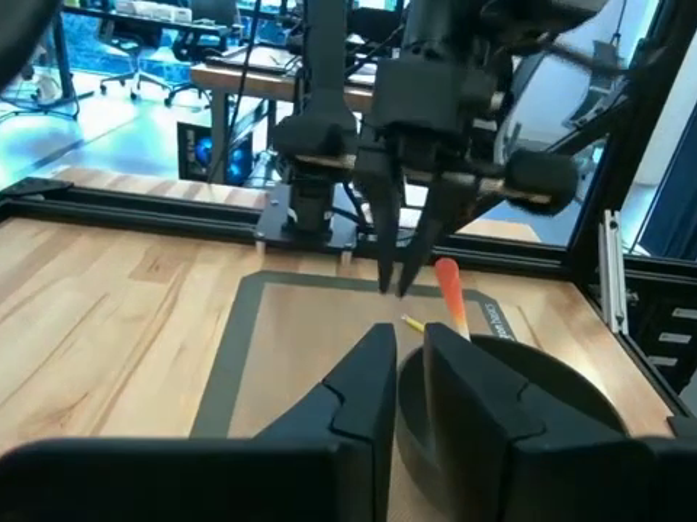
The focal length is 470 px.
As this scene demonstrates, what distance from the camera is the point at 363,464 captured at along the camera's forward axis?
0.047m

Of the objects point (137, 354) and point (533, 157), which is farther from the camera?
point (137, 354)

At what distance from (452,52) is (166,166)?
3.264 metres

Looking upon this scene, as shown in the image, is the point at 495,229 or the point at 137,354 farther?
the point at 495,229

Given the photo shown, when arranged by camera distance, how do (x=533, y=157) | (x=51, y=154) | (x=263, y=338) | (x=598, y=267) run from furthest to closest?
1. (x=51, y=154)
2. (x=598, y=267)
3. (x=263, y=338)
4. (x=533, y=157)

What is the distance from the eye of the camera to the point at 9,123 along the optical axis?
3.586 meters

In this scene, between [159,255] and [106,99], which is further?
[106,99]

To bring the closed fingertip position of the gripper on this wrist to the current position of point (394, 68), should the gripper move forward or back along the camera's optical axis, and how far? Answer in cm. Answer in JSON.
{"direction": "forward", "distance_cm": 14.3}

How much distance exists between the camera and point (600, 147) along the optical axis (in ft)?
1.836

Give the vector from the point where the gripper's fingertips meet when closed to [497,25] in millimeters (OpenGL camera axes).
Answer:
(71, 157, -160)

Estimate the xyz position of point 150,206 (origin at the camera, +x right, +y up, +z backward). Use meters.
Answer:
(-0.263, 0.072, -0.637)

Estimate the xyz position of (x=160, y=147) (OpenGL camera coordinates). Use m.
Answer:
(-1.388, 0.844, -3.546)

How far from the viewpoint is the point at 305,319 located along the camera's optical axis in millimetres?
476

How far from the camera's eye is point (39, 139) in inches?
133.59

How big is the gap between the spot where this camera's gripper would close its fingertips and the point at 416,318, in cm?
39.7

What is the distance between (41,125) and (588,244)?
4.196m

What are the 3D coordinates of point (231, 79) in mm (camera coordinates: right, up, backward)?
(-418, 656, -1714)

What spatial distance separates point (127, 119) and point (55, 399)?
426.8cm

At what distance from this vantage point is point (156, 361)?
40.1 cm

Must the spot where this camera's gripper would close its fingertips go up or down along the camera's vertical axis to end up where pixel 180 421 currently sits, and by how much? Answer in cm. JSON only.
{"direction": "down", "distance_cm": 9.8}

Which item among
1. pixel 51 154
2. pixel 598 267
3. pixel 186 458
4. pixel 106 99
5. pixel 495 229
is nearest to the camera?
pixel 186 458

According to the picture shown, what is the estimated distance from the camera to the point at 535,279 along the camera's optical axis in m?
0.609

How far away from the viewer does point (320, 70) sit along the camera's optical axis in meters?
0.498

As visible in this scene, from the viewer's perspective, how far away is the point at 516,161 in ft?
0.934

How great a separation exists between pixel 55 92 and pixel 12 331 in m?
4.358

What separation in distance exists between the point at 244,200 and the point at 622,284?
0.517 m

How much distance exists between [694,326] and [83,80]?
4.906 metres
